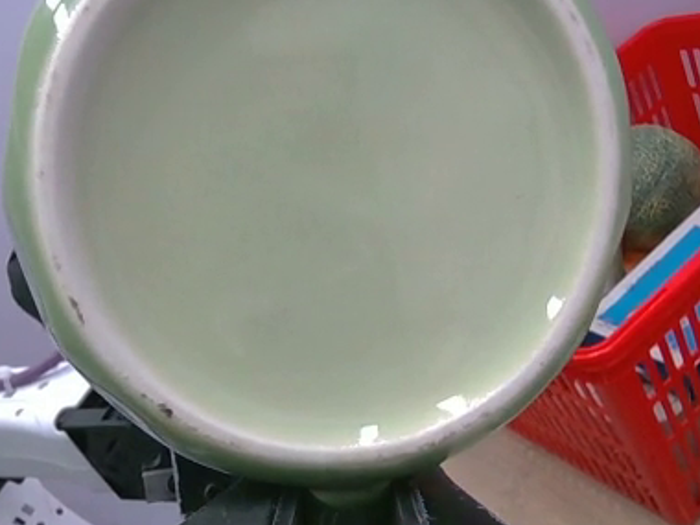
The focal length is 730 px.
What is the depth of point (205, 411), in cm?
8.5
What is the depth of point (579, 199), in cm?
9.0
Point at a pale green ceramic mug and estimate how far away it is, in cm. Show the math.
Position in the image: (317, 188)
Edge pixels: (6, 193), (629, 193)
Span in the image = 629 - 6 = 623 px
Real span ≈ 7.4 cm
Depth = focal length * real span / span in the image = 730 * 7.4 / 623 = 8.7 cm
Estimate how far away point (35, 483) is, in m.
0.508
